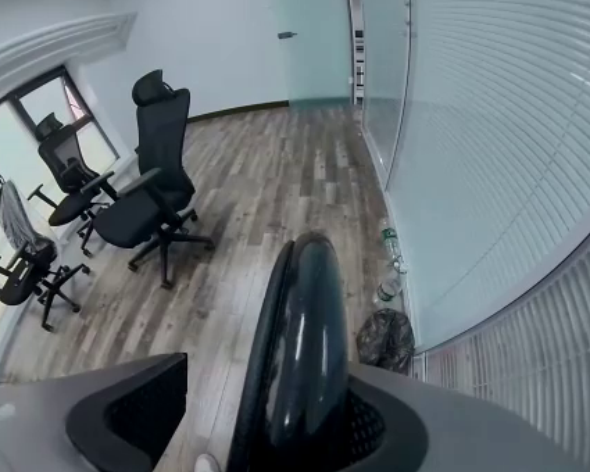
<question>How far back from the lens is the office chairs seen at (153, 207)? [cm]</question>
<answer>90.4</answer>
<question>How far is point (158, 165) from me, looking through this camera? [cm]</question>
<answer>100.6</answer>
<question>In this photo, does point (120, 182) lie less than 300 cm from the point the shot was taken from? True or false?</question>
<answer>True.</answer>
